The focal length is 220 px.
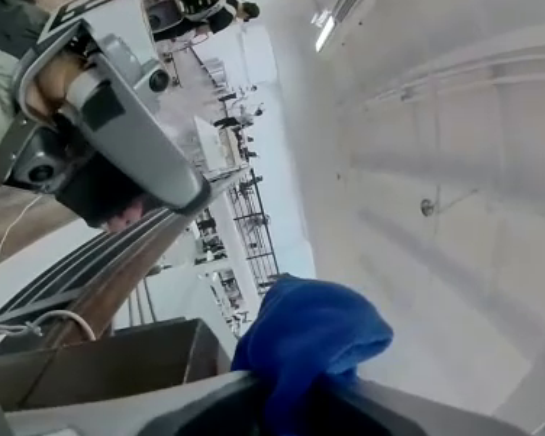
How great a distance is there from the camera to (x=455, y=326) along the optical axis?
2.224 m

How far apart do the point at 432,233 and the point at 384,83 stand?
2.481 m

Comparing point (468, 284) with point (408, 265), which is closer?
point (468, 284)

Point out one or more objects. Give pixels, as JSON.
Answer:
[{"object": "cloth", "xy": [303, 345]}]

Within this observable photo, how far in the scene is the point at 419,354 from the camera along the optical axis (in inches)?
117.18

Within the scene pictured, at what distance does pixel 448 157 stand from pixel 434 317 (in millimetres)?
2414

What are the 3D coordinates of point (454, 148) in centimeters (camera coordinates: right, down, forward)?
(210.4, -92.6, 212.3)

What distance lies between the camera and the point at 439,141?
7.646 ft

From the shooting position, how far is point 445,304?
246.0cm

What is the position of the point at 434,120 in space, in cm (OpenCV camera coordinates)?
(199.5, -133.0, 234.8)

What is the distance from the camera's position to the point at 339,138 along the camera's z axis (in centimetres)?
506.8

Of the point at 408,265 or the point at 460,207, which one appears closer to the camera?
the point at 460,207

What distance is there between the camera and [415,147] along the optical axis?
2.811 metres

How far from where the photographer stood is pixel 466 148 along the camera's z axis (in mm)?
1959

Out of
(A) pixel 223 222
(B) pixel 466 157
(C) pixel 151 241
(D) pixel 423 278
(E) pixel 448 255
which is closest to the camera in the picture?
(C) pixel 151 241

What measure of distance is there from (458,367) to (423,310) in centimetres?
108.0

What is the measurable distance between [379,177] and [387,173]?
0.275 metres

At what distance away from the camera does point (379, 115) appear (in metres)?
3.491
